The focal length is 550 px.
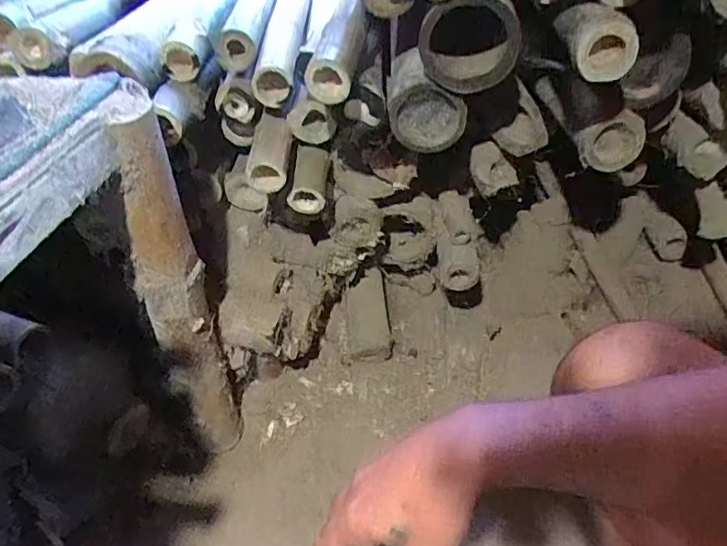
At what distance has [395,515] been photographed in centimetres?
32.7

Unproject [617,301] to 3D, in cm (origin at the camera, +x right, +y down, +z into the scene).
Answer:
(47.2, 5.2, 101.9)

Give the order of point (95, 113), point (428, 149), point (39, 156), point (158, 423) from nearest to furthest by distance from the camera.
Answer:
1. point (39, 156)
2. point (95, 113)
3. point (428, 149)
4. point (158, 423)

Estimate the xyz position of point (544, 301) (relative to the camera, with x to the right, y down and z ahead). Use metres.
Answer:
(0.330, 0.051, 1.001)

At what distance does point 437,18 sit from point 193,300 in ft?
1.354

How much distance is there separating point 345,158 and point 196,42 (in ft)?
0.753

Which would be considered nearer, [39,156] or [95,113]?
[39,156]

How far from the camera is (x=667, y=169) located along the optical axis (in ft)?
2.918

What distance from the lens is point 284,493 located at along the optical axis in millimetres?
764

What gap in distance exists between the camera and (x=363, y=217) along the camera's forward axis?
2.592 feet

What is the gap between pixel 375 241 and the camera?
0.802 meters

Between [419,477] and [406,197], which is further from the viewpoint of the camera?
[406,197]

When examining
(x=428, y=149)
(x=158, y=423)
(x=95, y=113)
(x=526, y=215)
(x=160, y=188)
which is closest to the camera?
(x=95, y=113)

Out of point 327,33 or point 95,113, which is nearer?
point 95,113

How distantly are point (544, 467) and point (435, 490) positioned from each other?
65mm

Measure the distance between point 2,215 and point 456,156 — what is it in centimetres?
61.4

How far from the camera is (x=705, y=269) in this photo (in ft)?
3.088

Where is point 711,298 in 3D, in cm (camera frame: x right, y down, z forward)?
(58.5, 4.3, 92.2)

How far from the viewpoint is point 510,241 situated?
1.033 metres

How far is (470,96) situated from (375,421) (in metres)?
0.486

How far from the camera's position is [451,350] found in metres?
0.948

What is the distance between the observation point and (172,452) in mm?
761

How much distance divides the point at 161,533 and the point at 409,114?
62.6cm
